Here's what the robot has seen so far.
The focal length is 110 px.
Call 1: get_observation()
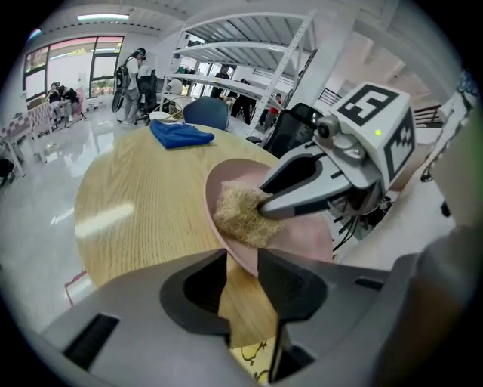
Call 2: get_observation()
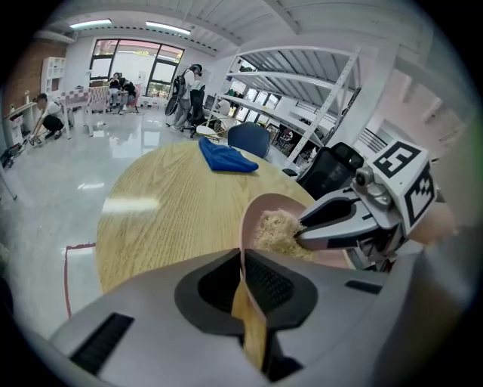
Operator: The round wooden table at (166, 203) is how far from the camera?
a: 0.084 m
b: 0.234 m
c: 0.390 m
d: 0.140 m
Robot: d
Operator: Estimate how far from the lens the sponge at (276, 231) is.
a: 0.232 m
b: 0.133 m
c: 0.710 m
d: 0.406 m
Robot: b
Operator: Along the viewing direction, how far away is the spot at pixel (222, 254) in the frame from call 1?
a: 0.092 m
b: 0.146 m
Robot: a
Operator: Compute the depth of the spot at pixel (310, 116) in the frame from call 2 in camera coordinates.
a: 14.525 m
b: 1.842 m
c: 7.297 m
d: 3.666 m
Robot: d
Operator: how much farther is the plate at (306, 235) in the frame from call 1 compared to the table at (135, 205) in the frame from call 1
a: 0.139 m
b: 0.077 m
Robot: b
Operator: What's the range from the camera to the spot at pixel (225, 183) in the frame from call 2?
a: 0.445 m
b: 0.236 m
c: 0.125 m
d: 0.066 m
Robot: b
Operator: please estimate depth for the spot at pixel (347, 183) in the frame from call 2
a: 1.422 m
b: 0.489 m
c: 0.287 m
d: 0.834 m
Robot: d
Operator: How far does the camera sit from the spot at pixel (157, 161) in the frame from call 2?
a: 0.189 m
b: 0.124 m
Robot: a
